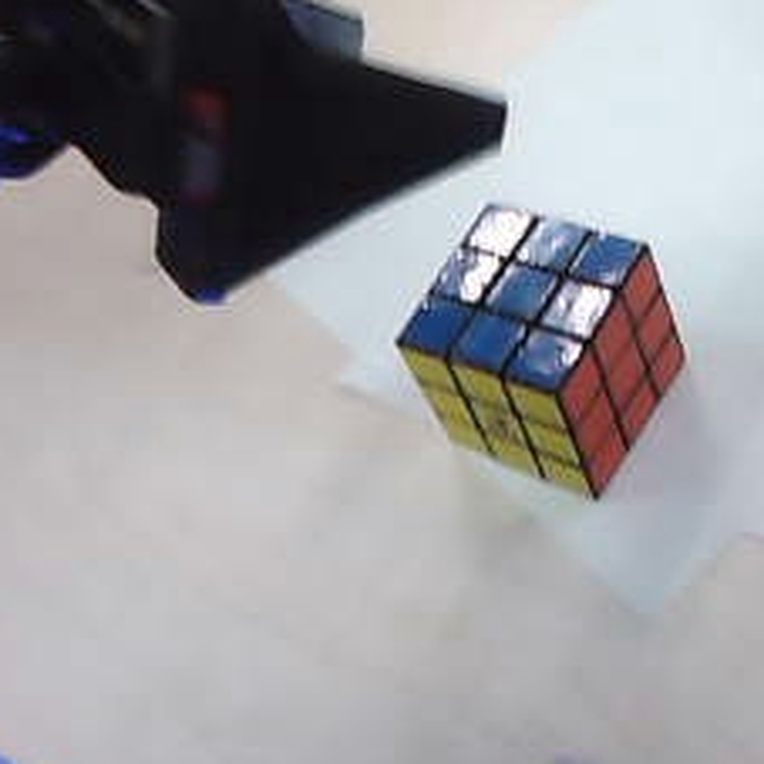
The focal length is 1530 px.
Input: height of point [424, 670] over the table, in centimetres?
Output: 0.0 cm
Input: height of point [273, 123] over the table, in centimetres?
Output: 20.4 cm
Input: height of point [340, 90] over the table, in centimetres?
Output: 19.8 cm
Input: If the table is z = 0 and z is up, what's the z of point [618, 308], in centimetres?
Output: 5.3 cm
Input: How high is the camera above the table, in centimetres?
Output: 39.3 cm
